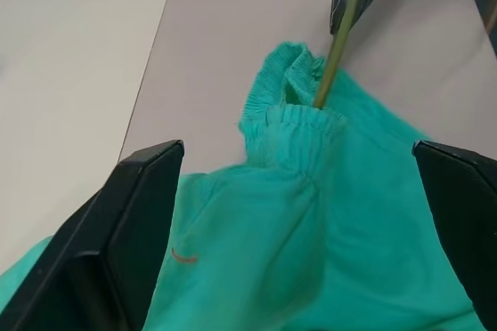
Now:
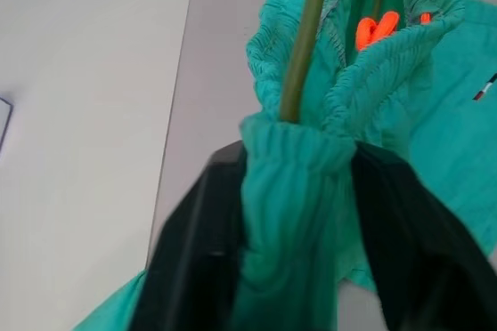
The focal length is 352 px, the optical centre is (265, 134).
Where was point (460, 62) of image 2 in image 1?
[377, 104]
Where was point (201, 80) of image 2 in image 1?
[182, 94]
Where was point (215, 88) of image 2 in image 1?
[191, 101]
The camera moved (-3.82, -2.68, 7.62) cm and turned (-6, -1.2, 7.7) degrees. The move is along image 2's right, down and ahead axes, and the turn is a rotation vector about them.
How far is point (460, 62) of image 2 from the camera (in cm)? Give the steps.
Match in image 1: (377, 104)
Lens distortion: small
With the camera's turn undone = (377, 104) rotated by (6, 1.2, -7.7) degrees = (379, 50)
Parallax in x = 379 - 460 = -81 px
Pixels from centre = 379 - 265 = 114 px
Depth = (focal length * move right - pixels from centre * move ahead) / parallax = (352 * (-3.82) - 114 * 7.62) / (-81) = (-1344.64 - 868.68) / (-81) = -2213.32 / (-81) = 27.3 cm
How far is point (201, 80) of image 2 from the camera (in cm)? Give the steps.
Match in image 1: (182, 94)
Lens distortion: small
With the camera's turn undone = (182, 94) rotated by (6, 1.2, -7.7) degrees = (181, 68)
Parallax in x = 181 - 201 = -20 px
Pixels from centre = 181 - 265 = -84 px
Depth = (focal length * move right - pixels from centre * move ahead) / parallax = (352 * (-3.82) - (-84) * 7.62) / (-20) = (-1344.64 - (-640.08)) / (-20) = -704.56 / (-20) = 35.2 cm
